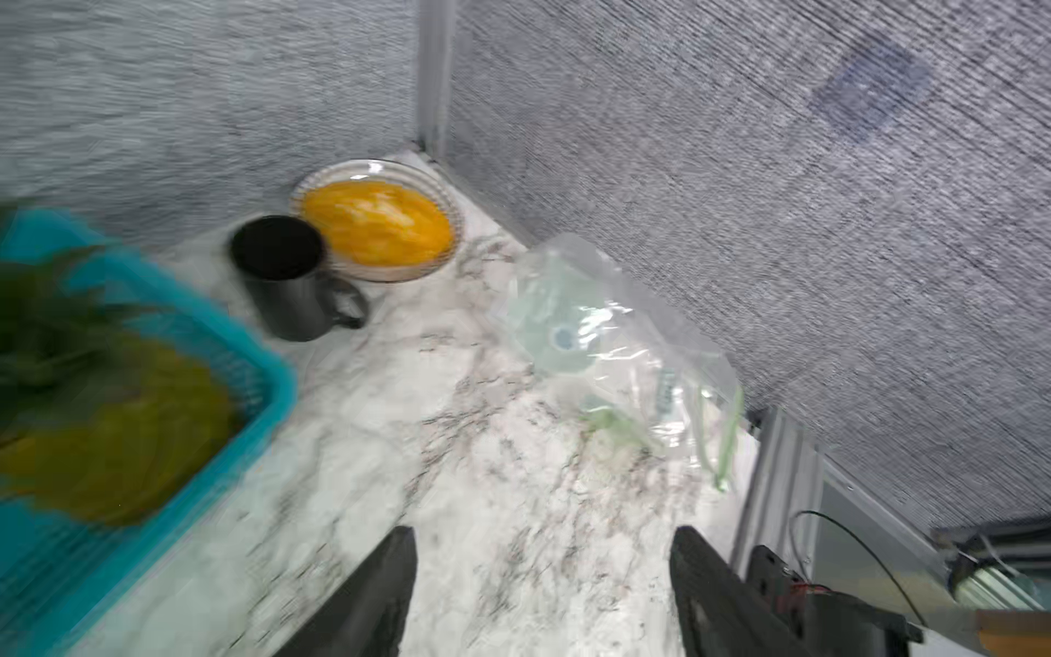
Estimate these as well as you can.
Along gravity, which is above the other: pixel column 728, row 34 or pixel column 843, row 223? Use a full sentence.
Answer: Of pixel column 728, row 34 and pixel column 843, row 223, pixel column 728, row 34 is higher.
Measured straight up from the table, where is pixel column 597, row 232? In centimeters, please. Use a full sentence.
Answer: Measured up from the table, pixel column 597, row 232 is at 4.8 cm.
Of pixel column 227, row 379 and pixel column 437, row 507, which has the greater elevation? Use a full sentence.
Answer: The one that's higher is pixel column 227, row 379.
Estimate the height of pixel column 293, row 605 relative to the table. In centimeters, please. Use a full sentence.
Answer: Pixel column 293, row 605 is 0.0 cm above the table.
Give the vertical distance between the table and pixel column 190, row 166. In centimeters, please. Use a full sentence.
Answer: Pixel column 190, row 166 is 3.4 cm above the table.
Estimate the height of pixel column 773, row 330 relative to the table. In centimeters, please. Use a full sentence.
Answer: Pixel column 773, row 330 is 9.8 cm above the table.
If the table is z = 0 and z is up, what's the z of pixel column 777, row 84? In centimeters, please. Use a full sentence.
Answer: Measured up from the table, pixel column 777, row 84 is at 29.9 cm.
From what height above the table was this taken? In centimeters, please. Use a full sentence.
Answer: The camera is 39.5 cm above the table.
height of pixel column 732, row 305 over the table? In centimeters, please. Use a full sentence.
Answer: Measured up from the table, pixel column 732, row 305 is at 9.0 cm.
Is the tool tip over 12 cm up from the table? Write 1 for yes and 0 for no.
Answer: 1
